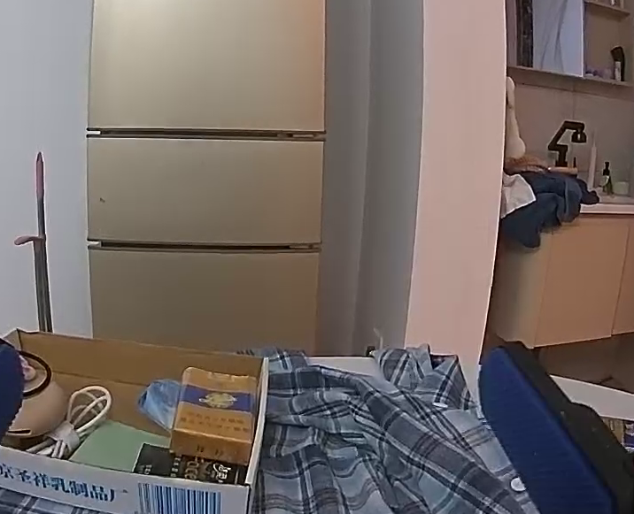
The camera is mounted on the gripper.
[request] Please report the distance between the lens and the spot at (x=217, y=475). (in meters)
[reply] 0.32
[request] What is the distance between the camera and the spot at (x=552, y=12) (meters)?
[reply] 1.80
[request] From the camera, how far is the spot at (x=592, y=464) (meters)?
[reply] 0.08
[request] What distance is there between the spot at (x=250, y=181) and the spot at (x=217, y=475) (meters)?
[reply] 0.90
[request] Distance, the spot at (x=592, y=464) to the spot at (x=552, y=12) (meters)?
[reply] 2.15
